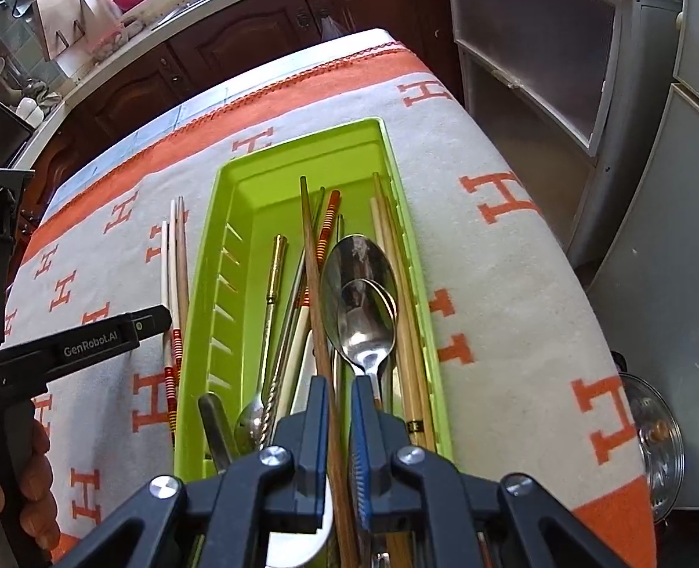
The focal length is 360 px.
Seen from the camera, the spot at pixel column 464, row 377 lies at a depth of 16.1 centimetres.
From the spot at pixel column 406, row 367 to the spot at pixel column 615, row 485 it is 12.2 centimetres.
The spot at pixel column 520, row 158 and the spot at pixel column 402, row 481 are 90.7 centimetres apart.
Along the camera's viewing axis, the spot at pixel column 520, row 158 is 78.8 centimetres out.
